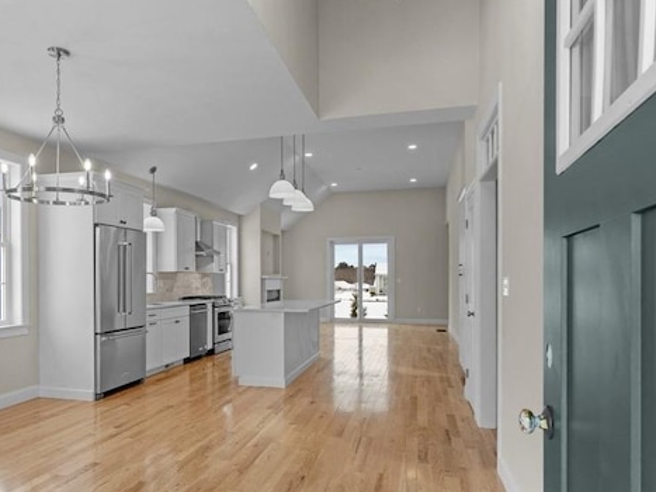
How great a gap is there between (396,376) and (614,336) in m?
5.01

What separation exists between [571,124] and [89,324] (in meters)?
4.90

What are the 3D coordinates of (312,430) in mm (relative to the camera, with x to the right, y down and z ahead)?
(-126, 1518, 3560)

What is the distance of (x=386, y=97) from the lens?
14.1 feet

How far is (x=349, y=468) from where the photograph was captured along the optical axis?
285 cm

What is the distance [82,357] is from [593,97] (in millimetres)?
5093

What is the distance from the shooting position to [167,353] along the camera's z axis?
6089 mm

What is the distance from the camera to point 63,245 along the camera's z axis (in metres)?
4.79

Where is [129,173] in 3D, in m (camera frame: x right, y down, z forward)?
(-2.89, -1.04, 6.58)

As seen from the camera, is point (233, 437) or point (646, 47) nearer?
point (646, 47)

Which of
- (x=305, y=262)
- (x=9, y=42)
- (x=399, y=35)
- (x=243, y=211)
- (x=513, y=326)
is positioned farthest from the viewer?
(x=305, y=262)

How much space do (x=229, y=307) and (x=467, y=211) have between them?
16.0 ft

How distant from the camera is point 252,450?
3169 mm

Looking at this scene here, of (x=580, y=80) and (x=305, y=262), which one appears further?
(x=305, y=262)

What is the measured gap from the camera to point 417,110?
4228 mm

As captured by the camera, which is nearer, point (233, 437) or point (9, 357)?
point (233, 437)

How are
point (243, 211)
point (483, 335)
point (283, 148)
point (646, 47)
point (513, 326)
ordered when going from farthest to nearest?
1. point (243, 211)
2. point (283, 148)
3. point (483, 335)
4. point (513, 326)
5. point (646, 47)

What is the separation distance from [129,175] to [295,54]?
12.9 ft

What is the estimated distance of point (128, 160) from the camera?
6.25 metres

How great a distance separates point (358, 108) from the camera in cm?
440

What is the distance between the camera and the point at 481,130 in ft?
11.9

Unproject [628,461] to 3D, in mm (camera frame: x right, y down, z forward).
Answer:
(489, 351, 697)

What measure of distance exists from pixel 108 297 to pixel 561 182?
15.9 ft
